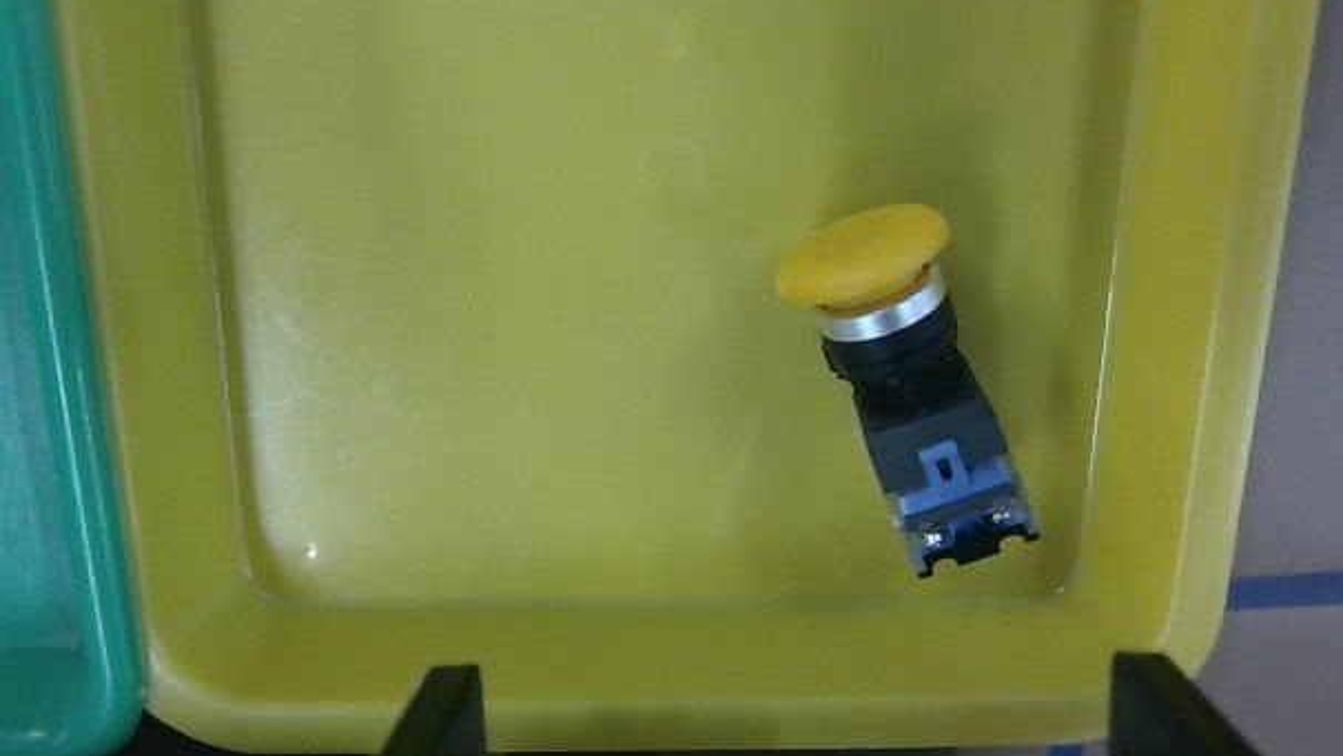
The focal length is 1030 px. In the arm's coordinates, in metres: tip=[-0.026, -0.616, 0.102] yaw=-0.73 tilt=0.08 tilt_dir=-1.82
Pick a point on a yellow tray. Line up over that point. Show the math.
Yellow tray: at (475, 83)
Going straight down, the gripper lands at: (746, 466)
Gap right in the picture ≈ -0.060 m
Gap up in the picture ≈ 0.095 m
Picture right, in the arm's axes = (cos(yaw), sin(yaw)) = (cos(-0.73), sin(-0.73)) = (0.745, -0.667)
Picture up, in the arm's axes = (-sin(yaw), cos(yaw)) = (0.667, 0.745)
Move = gap right × picture right + gap up × picture up = -0.060 × (0.745, -0.667) + 0.095 × (0.667, 0.745) = (0.019, 0.111) m
Goal = tip + move = (-0.026, -0.616) + (0.019, 0.111) = (-0.007, -0.505) m
Distance to move = √(0.019² + 0.111²) = 0.113 m
Lined up before the move (within 0.02 m)? 0.113 ≥ 0.02, so no
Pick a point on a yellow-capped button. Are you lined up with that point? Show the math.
Yellow-capped button: at (869, 256)
Going straight down, the gripper lands at: (746, 466)
Gap right in the picture ≈ 0.024 m
Gap up in the picture ≈ 0.057 m
Picture right, in the arm's axes = (cos(yaw), sin(yaw)) = (cos(-0.73), sin(-0.73)) = (0.745, -0.667)
Picture up, in the arm's axes = (-sin(yaw), cos(yaw)) = (0.667, 0.745)
Move = gap right × picture right + gap up × picture up = 0.024 × (0.745, -0.667) + 0.057 × (0.667, 0.745) = (0.056, 0.026) m
Goal = tip + move = (-0.026, -0.616) + (0.056, 0.026) = (0.030, -0.590) m
Distance to move = √(0.056² + 0.026²) = 0.062 m
Lined up (within 0.02 m)? 0.062 ≥ 0.02, so no
